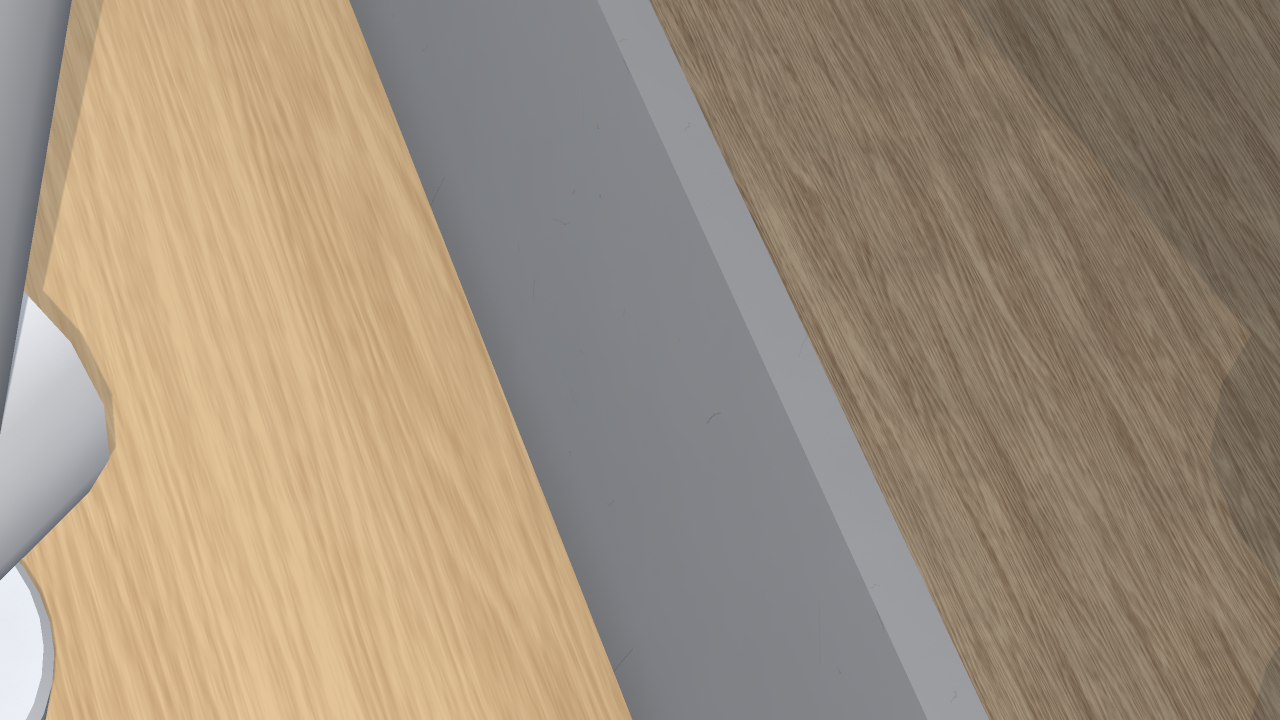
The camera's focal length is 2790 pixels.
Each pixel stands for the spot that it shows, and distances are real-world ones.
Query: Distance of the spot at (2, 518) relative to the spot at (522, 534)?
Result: 281mm.
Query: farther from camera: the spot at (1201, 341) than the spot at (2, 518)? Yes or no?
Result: Yes.
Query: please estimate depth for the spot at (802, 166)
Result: 2189mm.
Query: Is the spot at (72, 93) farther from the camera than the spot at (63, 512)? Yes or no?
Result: Yes.
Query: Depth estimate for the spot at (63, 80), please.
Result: 1182mm.
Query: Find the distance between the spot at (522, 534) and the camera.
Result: 1097mm.
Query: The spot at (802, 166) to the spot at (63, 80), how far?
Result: 1074mm.
